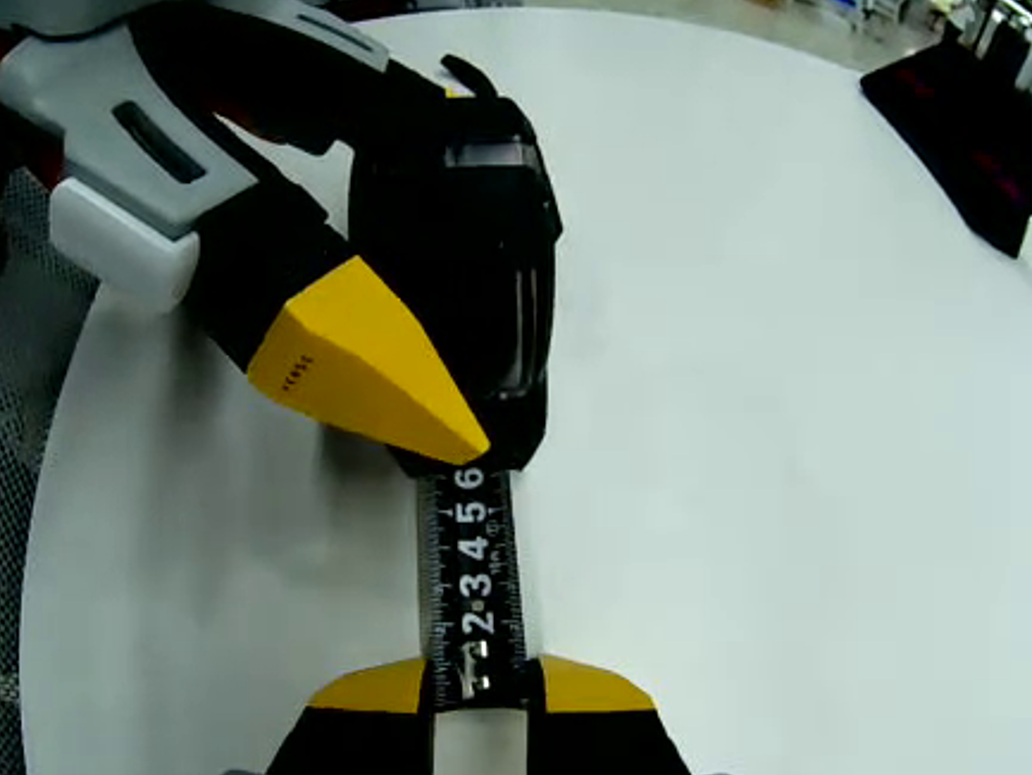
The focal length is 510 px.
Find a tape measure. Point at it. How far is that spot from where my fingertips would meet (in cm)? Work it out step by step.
Where the fingertips would meet: pixel (496, 638), depth ≈ 12.5 cm
Tape measure: pixel (468, 563), depth ≈ 11.7 cm
Ahead = object depth − fingertip depth = 11.7 − 12.5 = -0.8 cm
Right of the fingertips ≈ -0.7 cm
Down from the fingertips ≈ -2.5 cm
Total distance = √(ahead² + right² + down²) = √((-0.8)² + (-0.7)² + (-2.5)²) = 2.7 cm
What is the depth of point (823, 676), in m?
0.117
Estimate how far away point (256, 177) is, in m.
0.089
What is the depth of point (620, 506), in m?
0.146
